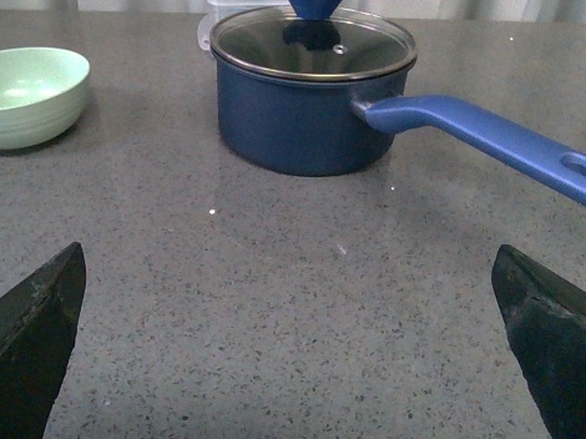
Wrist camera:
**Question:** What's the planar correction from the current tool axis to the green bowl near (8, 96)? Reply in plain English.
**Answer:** It's 0.230 m left and 0.126 m down.

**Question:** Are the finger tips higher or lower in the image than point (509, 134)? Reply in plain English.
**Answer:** The finger tips are lower in the image.

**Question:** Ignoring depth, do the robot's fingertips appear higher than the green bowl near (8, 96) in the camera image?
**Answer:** No.

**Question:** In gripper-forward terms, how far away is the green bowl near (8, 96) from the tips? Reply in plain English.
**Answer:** 0.356 m along the approach axis.

